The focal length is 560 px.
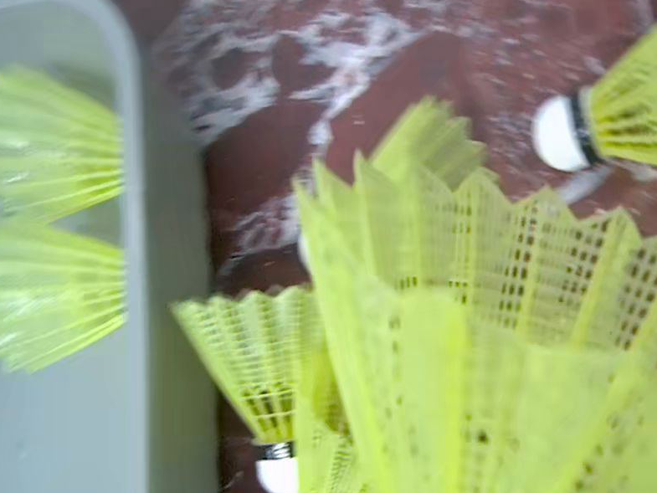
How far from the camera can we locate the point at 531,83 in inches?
9.10

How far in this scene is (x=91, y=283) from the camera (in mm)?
266

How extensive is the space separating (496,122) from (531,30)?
1.59 inches

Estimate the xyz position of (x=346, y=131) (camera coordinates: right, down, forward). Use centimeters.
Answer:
(1.2, -4.7, 26.9)

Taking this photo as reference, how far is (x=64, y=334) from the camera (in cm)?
26.8

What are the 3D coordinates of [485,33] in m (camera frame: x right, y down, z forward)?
(0.070, -0.086, 0.247)

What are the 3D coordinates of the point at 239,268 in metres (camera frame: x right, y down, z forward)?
(-0.037, 0.011, 0.278)

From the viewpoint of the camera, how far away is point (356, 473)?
0.560 ft

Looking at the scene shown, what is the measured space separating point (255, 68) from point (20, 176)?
0.366ft

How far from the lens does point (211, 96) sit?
0.312 m

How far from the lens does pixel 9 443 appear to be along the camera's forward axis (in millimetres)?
313

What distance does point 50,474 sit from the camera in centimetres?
29.6

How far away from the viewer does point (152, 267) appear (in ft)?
0.728

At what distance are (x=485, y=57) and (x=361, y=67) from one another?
0.059 m

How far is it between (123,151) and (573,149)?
6.49 inches

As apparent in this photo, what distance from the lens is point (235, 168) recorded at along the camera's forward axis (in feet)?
0.963

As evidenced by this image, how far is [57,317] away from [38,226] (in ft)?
0.138
